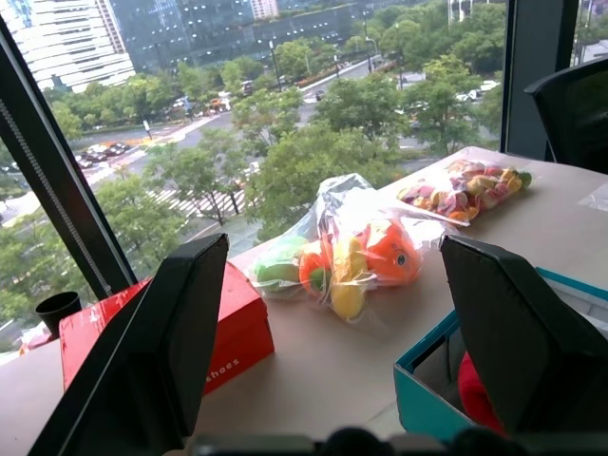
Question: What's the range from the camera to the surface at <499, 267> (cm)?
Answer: 7.8 centimeters

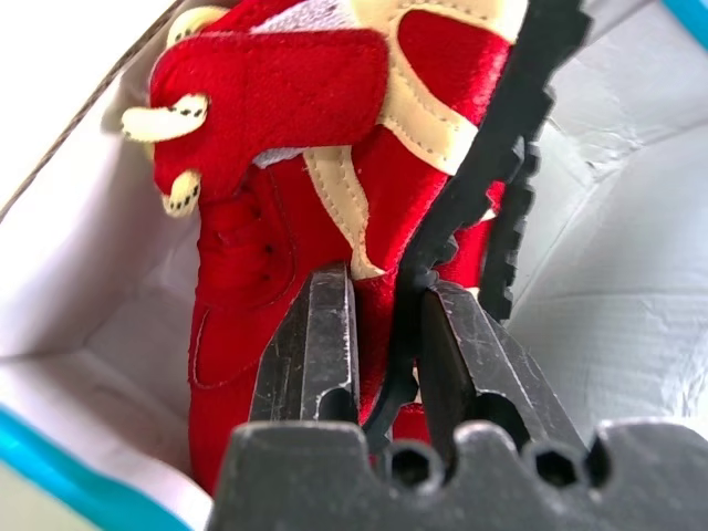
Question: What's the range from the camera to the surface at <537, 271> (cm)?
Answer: 30.2 centimeters

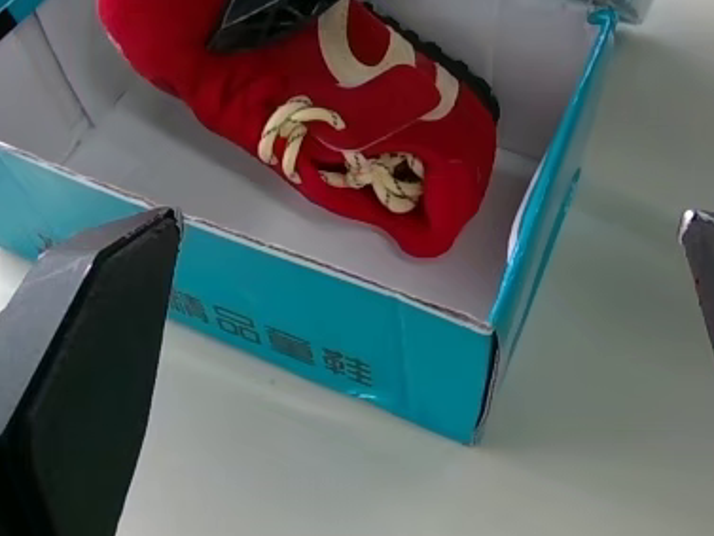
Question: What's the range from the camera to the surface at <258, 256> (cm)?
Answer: 20.4 centimeters

